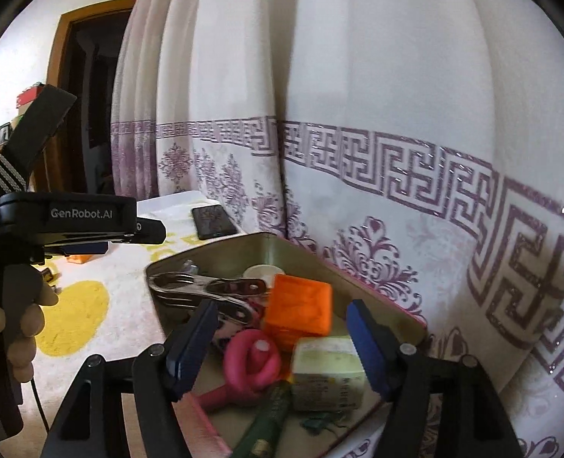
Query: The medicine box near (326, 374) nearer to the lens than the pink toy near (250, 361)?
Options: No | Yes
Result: Yes
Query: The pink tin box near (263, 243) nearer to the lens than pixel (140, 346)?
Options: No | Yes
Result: No
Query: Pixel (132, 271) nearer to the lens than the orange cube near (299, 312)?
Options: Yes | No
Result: No
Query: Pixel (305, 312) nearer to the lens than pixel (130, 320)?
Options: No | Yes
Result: Yes
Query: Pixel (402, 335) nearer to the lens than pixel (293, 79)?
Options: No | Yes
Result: Yes
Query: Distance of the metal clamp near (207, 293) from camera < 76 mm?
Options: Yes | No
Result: No
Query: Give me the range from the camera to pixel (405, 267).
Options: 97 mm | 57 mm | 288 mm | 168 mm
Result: 168 mm
